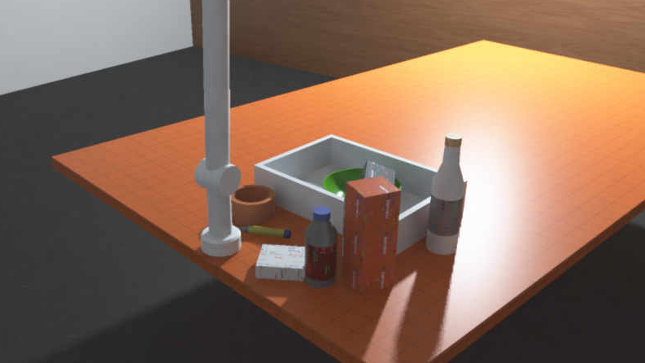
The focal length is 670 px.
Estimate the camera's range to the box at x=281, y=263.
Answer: approx. 3.9 feet
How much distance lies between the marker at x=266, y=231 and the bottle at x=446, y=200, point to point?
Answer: approx. 1.2 feet
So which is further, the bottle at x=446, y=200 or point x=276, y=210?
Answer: point x=276, y=210
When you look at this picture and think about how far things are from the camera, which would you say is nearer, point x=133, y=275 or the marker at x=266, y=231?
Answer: the marker at x=266, y=231
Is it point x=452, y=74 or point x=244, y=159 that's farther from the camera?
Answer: point x=452, y=74
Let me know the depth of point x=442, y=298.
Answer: approx. 3.8 feet
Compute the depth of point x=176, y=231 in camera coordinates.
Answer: approx. 4.4 feet
